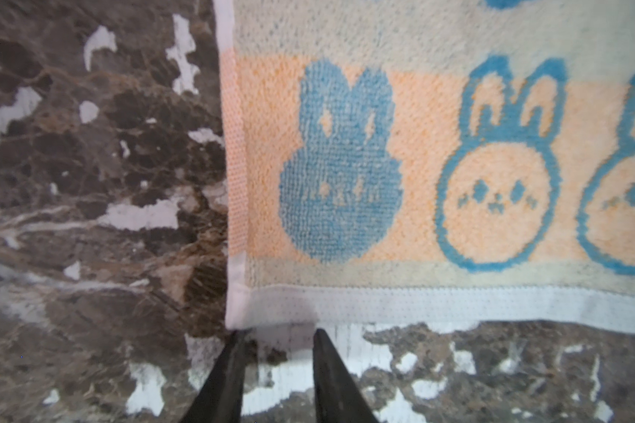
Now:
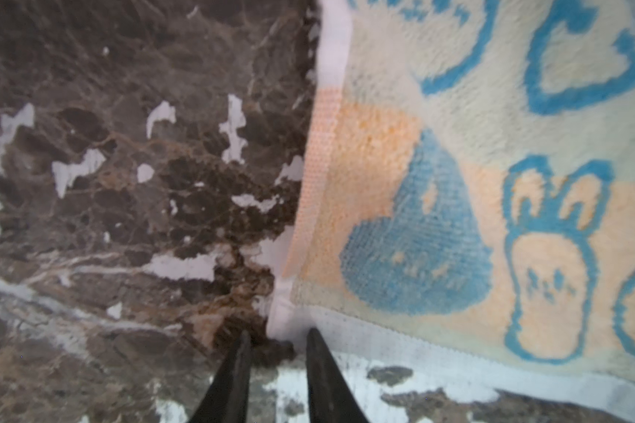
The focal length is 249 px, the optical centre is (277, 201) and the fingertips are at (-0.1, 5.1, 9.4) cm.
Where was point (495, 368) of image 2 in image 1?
[456, 296]
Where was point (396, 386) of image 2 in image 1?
[378, 323]
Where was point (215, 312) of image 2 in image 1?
[183, 262]
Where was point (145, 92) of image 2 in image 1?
[78, 17]
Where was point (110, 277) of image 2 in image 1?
[63, 234]
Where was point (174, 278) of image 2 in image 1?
[135, 228]
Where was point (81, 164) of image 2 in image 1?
[13, 106]
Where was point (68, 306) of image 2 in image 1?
[20, 271]
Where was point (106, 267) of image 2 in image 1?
[57, 223]
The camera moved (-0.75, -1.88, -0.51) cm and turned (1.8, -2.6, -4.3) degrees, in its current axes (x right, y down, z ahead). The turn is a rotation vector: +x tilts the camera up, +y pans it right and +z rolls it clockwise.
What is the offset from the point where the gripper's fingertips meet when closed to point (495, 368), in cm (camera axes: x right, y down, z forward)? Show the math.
Match in image 1: (456, 296)
Lens distortion: small, but non-square pixels can throw off triangulation
Estimated depth ≈ 9.9 cm
Right of the camera ≈ 8.7 cm
Down from the camera ≈ 6.2 cm
From the fingertips = (right, down, depth) - fingertips = (8.7, 6.2, 9.9) - (-0.1, 5.1, 9.4) = (8.8, 1.1, 0.5) cm
If I closed now, would that point be between the fingertips? no
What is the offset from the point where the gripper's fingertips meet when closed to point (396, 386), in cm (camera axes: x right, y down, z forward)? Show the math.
Match in image 1: (378, 323)
Lens distortion: small, but non-square pixels can throw off triangulation
Estimated depth ≈ 10.2 cm
Right of the camera ≈ 4.9 cm
Down from the camera ≈ 7.1 cm
From the fingertips = (right, down, depth) - fingertips = (4.9, 7.1, 10.2) - (-0.1, 5.1, 9.4) = (5.0, 2.0, 0.8) cm
If I closed now, would that point be between the fingertips? no
